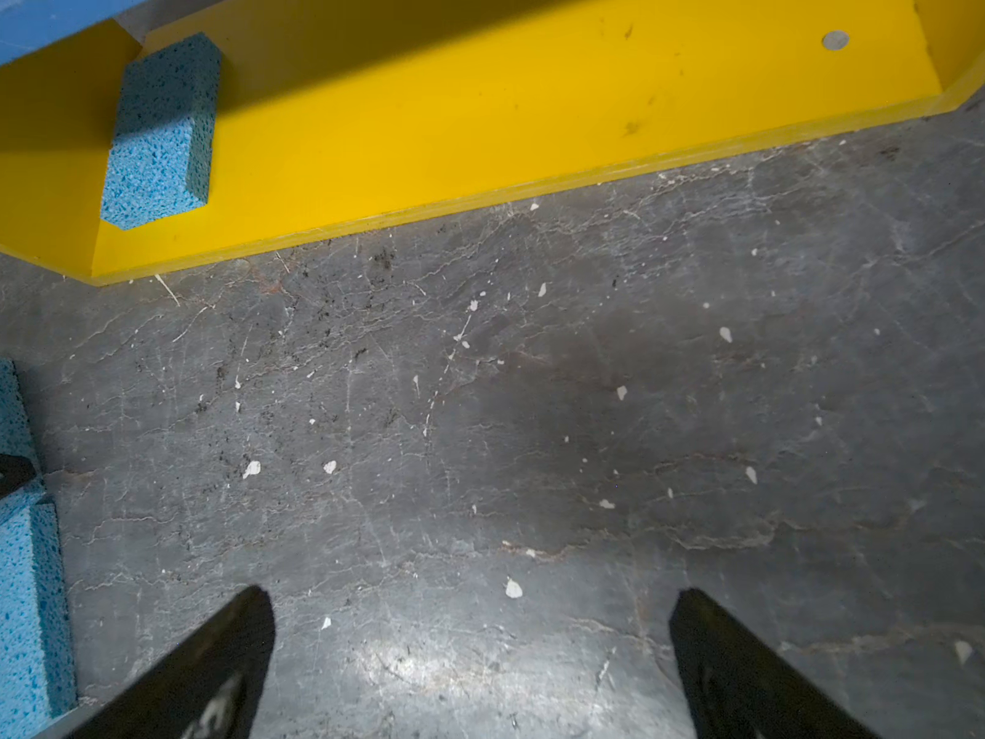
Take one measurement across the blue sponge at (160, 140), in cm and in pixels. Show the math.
True span ≈ 12.1 cm
Edges: (152, 220), (170, 46)
Apparent span = √((170 − 152)² + (220 − 46)²) = 175 px
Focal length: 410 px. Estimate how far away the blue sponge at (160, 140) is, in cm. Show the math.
Depth = focal length × true span ÷ apparent span = 410 × 12.1 ÷ 175 = 28.3 cm
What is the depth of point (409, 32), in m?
0.25
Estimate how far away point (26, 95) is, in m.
0.26
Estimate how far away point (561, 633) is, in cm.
17.9
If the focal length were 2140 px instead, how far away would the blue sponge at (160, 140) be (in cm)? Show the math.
Depth = focal length × true span ÷ apparent span = 2140 × 12.1 ÷ 175 = 148.0 cm
